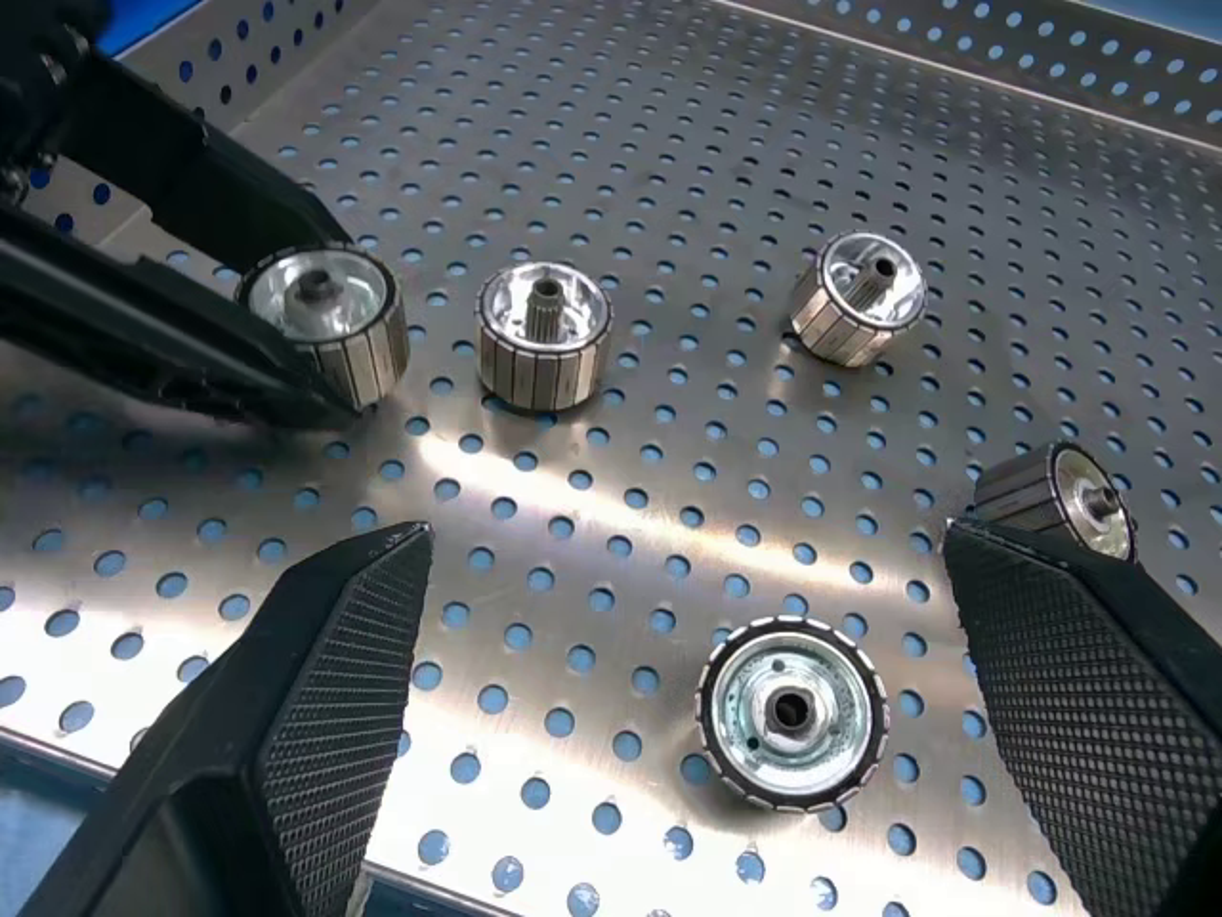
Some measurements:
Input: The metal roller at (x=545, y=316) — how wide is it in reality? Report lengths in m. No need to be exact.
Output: 0.03 metres
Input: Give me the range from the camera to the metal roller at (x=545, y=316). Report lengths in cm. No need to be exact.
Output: 20 centimetres
